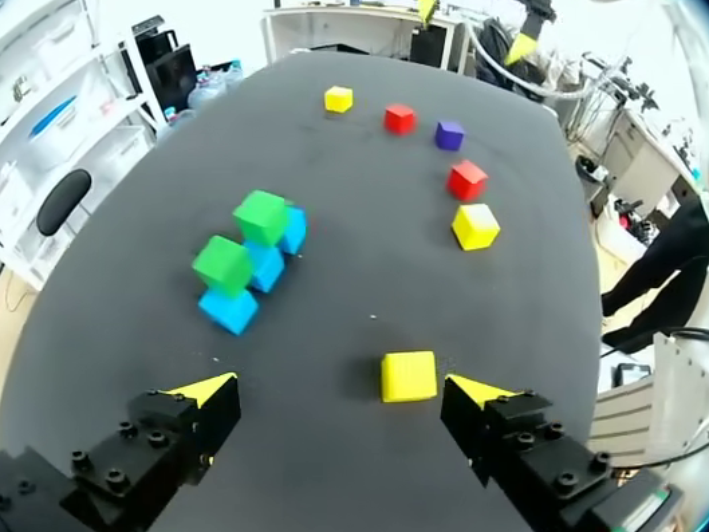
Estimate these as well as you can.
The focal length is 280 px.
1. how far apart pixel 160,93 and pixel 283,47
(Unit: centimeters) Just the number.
181.2
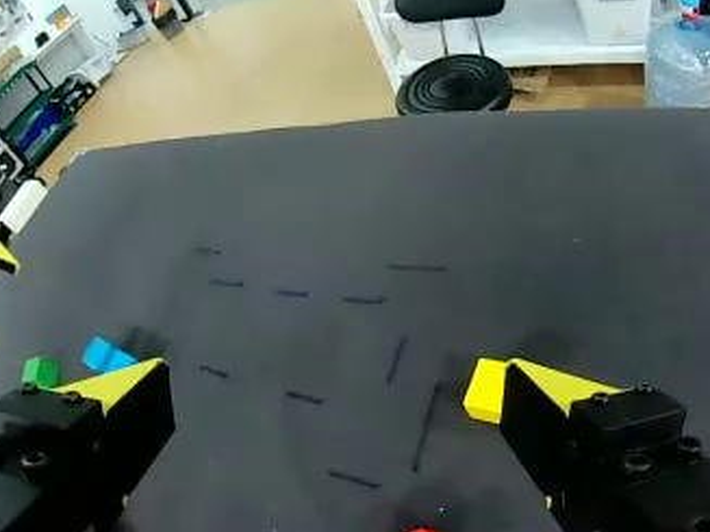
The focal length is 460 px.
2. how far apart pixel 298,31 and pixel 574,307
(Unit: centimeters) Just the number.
295.5
